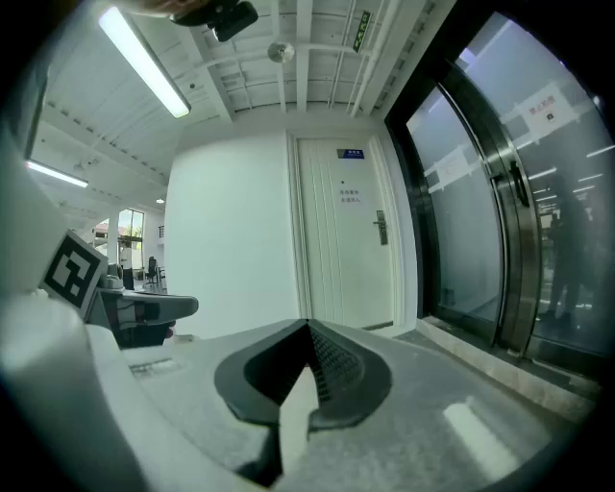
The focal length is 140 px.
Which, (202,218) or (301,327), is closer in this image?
(301,327)

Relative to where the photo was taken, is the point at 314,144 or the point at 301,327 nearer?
the point at 301,327

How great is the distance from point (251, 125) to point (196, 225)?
117.6cm

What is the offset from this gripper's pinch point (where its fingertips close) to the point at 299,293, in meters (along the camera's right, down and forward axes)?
(-0.065, 0.331, 1.058)

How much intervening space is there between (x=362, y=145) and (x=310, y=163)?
2.036 feet

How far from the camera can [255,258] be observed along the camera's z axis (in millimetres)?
1163

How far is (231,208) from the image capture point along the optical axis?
3.846 ft

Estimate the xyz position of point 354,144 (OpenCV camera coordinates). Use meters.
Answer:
(0.479, -1.069, 1.295)

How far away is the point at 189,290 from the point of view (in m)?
1.118

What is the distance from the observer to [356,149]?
4.241ft

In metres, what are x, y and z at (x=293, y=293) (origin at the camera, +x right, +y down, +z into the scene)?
(-0.120, 0.384, 1.163)

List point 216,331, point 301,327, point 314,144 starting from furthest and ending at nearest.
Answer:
point 314,144 → point 216,331 → point 301,327

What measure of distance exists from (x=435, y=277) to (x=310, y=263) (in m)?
1.192

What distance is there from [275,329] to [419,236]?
5.061ft

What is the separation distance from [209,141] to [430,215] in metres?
2.380

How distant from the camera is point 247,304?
1142 millimetres

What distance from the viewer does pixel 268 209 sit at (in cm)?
118.6

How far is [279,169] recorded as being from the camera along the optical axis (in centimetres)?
120.7

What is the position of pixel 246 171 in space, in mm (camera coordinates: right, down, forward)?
(-567, -697, 1193)

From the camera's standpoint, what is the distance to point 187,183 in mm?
1162

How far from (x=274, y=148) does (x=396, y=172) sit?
124.0 cm

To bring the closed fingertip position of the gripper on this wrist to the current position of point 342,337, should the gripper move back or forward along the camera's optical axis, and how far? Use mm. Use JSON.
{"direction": "back", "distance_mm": 31}

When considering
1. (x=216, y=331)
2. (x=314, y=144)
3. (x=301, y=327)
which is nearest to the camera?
(x=301, y=327)

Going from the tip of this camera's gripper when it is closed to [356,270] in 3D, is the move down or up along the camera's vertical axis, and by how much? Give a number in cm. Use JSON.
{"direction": "down", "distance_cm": 15.3}

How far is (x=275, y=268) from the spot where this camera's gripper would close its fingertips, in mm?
1098

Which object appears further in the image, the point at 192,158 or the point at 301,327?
the point at 192,158

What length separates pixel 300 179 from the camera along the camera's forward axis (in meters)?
1.247
